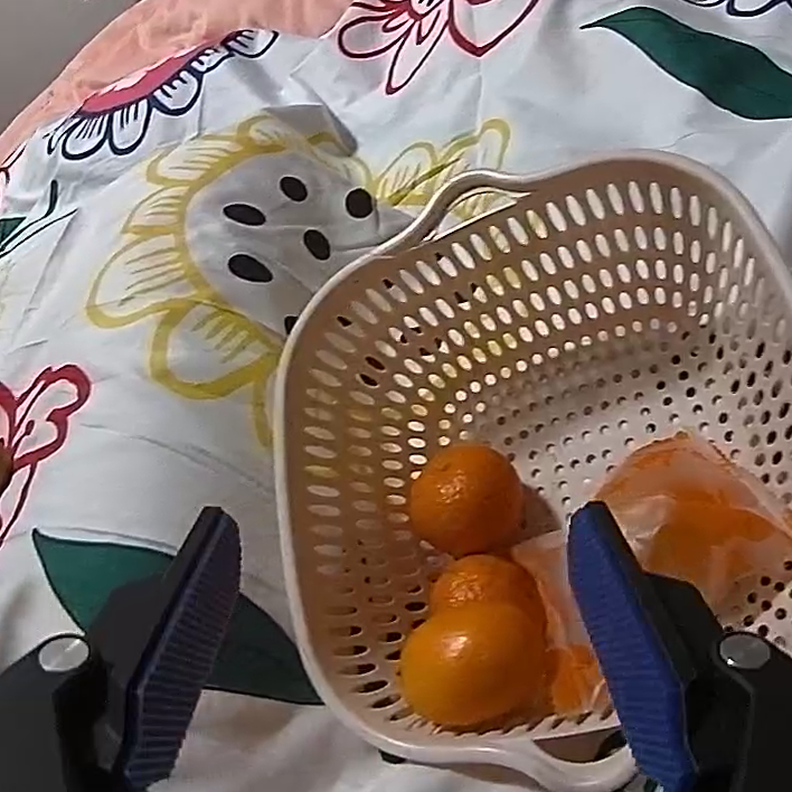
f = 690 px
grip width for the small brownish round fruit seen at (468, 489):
3.9 centimeters.
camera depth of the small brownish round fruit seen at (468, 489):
22.7 centimeters.
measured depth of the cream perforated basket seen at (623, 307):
24.5 centimeters.
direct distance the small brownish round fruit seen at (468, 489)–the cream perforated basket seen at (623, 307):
8.8 centimeters.
